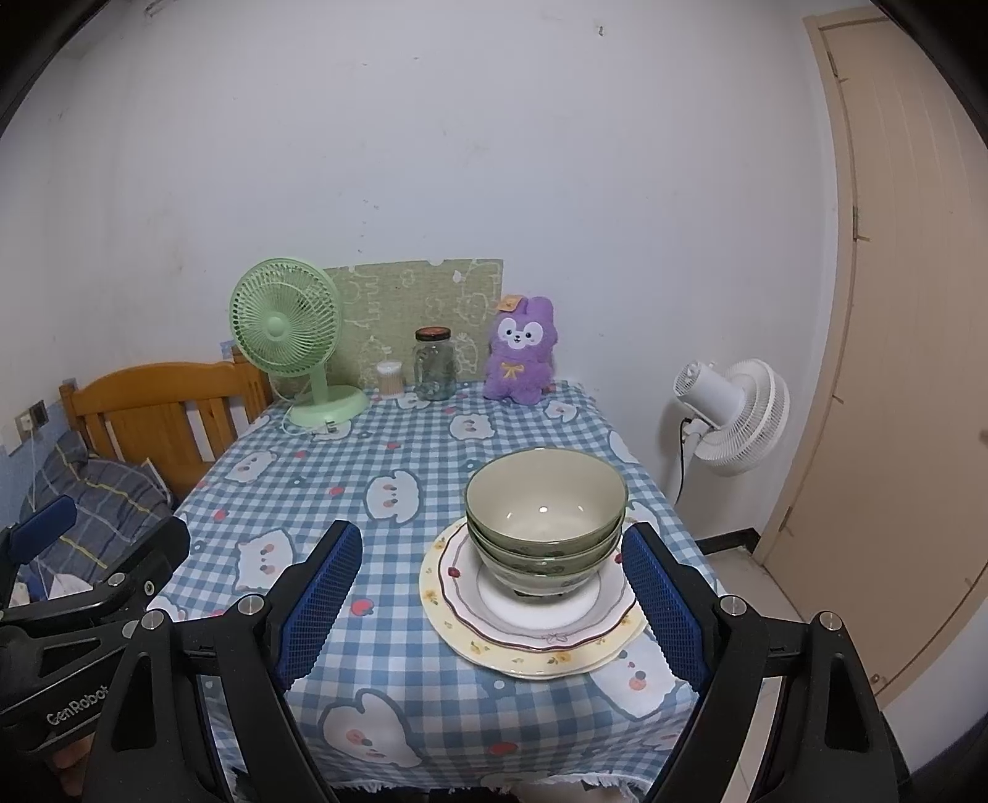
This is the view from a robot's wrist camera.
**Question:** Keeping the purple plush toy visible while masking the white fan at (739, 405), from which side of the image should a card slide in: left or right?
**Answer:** right

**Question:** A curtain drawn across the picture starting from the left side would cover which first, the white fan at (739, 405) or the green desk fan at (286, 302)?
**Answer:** the green desk fan

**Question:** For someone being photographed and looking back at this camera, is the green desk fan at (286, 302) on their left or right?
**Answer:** right

